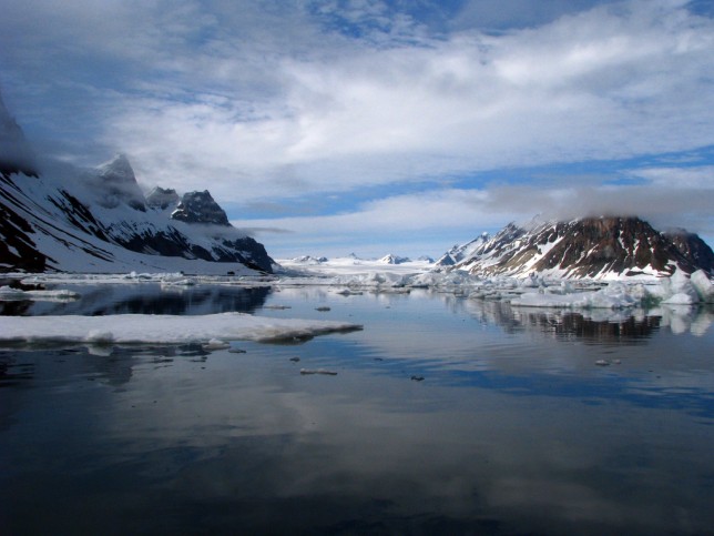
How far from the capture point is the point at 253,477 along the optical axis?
8.36m

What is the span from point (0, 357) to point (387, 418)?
13447 millimetres

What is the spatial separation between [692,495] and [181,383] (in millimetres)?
11510

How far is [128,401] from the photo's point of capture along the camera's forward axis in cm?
1247

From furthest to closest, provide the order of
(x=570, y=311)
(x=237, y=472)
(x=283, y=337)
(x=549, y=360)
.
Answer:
1. (x=570, y=311)
2. (x=283, y=337)
3. (x=549, y=360)
4. (x=237, y=472)

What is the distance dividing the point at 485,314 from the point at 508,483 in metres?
32.1

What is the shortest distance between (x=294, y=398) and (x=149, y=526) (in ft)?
20.7

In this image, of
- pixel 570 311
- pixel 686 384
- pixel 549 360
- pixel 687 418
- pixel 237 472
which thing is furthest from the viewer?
pixel 570 311

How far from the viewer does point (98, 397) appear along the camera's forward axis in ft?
41.5

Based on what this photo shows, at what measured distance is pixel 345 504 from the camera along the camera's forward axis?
7530 millimetres

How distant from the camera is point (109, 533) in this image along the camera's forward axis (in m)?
6.66

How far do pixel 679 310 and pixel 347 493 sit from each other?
49.9m

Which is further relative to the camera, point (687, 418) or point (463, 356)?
point (463, 356)

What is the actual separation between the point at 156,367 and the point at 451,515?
11.5 meters

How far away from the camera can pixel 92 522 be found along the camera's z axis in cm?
691

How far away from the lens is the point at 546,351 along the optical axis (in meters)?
21.2

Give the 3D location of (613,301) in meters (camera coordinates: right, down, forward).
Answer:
(22.77, 2.97, 47.87)

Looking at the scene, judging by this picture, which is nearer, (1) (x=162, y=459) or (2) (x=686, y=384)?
(1) (x=162, y=459)

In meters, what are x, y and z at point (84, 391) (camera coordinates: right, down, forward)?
(-6.65, 3.01, 13.16)

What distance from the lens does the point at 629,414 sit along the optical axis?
12.0 m

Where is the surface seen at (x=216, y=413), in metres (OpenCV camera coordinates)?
(-3.06, 3.17, 11.75)

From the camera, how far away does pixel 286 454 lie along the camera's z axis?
937cm

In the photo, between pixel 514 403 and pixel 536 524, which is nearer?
pixel 536 524
